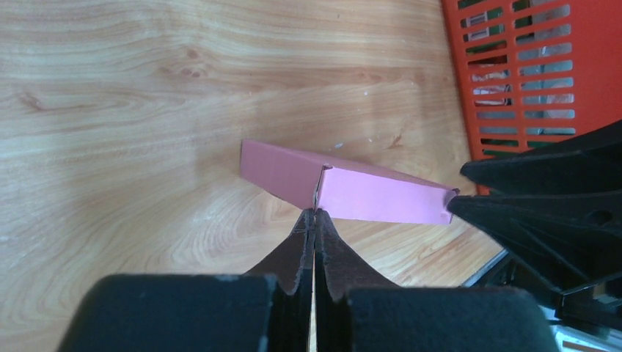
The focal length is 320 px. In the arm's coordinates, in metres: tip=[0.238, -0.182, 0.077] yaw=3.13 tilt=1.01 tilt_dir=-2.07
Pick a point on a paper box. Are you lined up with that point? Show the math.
Paper box: at (361, 191)
Going straight down, the gripper lands at: (245, 200)
Error right in the image ≈ 0.025 m
Error up in the image ≈ 0.011 m
Image right, in the arm's axes = (cos(yaw), sin(yaw)) = (cos(3.13), sin(3.13)) = (-1.000, 0.012)
Image up, in the arm's axes = (-sin(yaw), cos(yaw)) = (-0.012, -1.000)
Move = error right * image right + error up * image up = 0.025 * (-1.000, 0.012) + 0.011 * (-0.012, -1.000) = (-0.025, -0.011) m
New position = tip + move = (0.238, -0.182) + (-0.025, -0.011) = (0.213, -0.193) m
Distance to move = sqrt((-0.025)^2 + (-0.011)^2) = 0.027 m
Lined up (within 0.02 m)? 0.027 >= 0.02, so no
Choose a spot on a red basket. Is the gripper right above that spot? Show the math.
Red basket: at (536, 48)
Going straight down, the gripper lands at: (245, 200)
Error right in the image ≈ 0.241 m
Error up in the image ≈ 0.132 m
Image right, in the arm's axes = (cos(yaw), sin(yaw)) = (cos(3.13), sin(3.13)) = (-1.000, 0.012)
Image up, in the arm's axes = (-sin(yaw), cos(yaw)) = (-0.012, -1.000)
Move = error right * image right + error up * image up = 0.241 * (-1.000, 0.012) + 0.132 * (-0.012, -1.000) = (-0.243, -0.129) m
New position = tip + move = (0.238, -0.182) + (-0.243, -0.129) = (-0.005, -0.311) m
Distance to move = sqrt((-0.243)^2 + (-0.129)^2) = 0.275 m
Lined up (within 0.02 m)? 0.275 >= 0.02, so no
